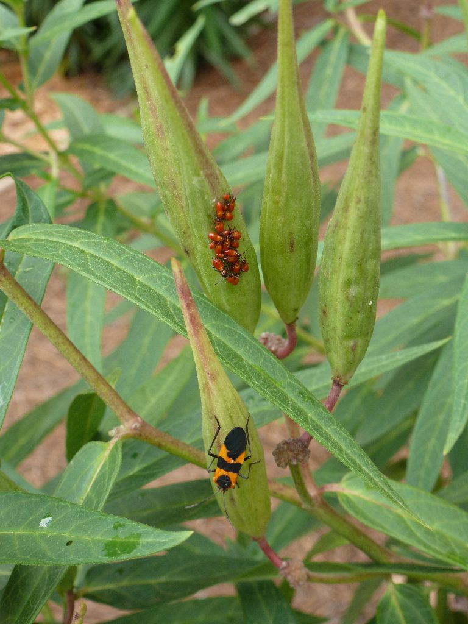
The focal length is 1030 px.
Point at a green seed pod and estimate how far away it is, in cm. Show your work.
Position in the image: (356, 237)
Endpoints: (341, 382), (379, 12)
Span in pixels = sqrt((379 - 341)**2 + (382 - 12)**2) = 372 px
Actual span ~ 8.5 cm
Depth = focal length * actual span / span in pixels = 1030 * 8.5 / 372 = 23.5 cm
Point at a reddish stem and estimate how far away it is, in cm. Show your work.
Position in the image: (326, 404)
Endpoints: (304, 443), (340, 382)
Span in pixels = sqrt((340 - 304)**2 + (443 - 382)**2) = 71 px
Actual span ~ 1.7 cm
Depth = focal length * actual span / span in pixels = 1030 * 1.7 / 71 = 24.7 cm
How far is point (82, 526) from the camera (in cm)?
24.0
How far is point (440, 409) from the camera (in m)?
0.372
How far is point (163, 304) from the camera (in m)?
0.242
